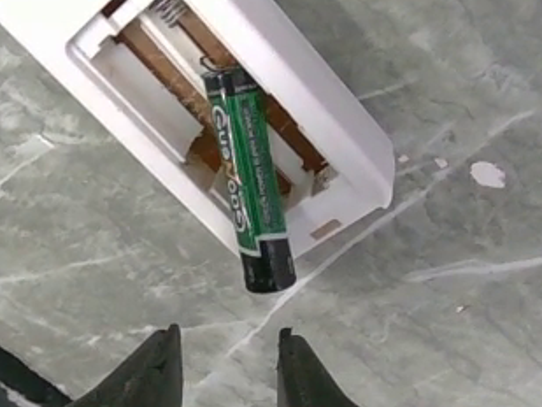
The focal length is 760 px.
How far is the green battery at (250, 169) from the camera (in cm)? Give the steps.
Real size ≈ 4.2 cm
Edge pixels: (229, 67), (275, 290)
Size in the image = √((275 − 229)² + (290 − 67)²) = 228 px
Depth = focal length × real size / size in the image = 760 × 4.2 / 228 = 14.0 cm
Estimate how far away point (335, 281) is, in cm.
18.6
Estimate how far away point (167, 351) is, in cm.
13.3
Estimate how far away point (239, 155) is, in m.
0.138
